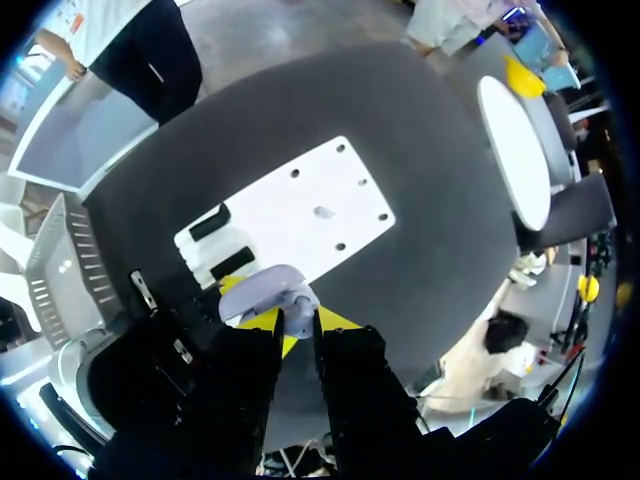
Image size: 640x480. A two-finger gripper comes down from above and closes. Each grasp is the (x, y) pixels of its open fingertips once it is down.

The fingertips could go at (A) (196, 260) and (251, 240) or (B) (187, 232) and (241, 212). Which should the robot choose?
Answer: B

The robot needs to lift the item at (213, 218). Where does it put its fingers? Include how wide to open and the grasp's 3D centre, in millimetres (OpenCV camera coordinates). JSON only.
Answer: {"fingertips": [[207, 212], [222, 238]], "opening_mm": 42, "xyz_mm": [-125, -11, 269]}

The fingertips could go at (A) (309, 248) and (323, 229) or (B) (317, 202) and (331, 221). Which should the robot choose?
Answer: B

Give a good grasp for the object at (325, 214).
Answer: [[315, 222], [329, 204]]

